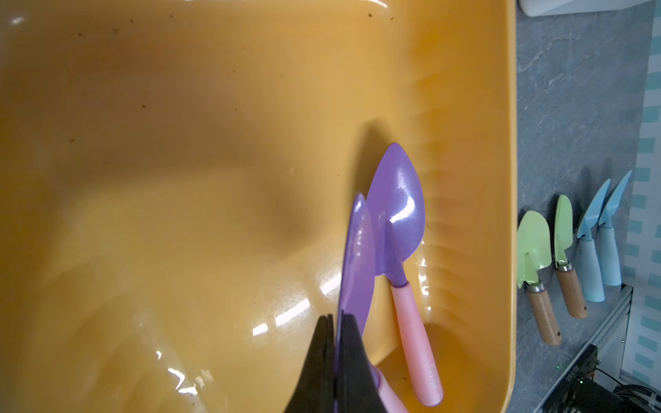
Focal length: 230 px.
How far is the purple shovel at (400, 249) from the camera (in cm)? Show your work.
Real size: about 20.1 cm
Opposite edges: (390, 145), (414, 391)
Apparent size = sqrt((414 - 390)^2 + (391 - 145)^2) = 247 px
Depth = focal length * real size / apparent size = 230 * 20.1 / 247 = 18.7 cm
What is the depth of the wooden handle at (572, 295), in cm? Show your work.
Real size: about 7.8 cm
Opposite edges: (565, 271), (580, 318)
Apparent size = sqrt((580 - 565)^2 + (318 - 271)^2) = 49 px
Depth = focal length * real size / apparent size = 230 * 7.8 / 49 = 36.6 cm
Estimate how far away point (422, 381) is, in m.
0.200
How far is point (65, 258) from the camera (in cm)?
10.4
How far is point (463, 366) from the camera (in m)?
0.221
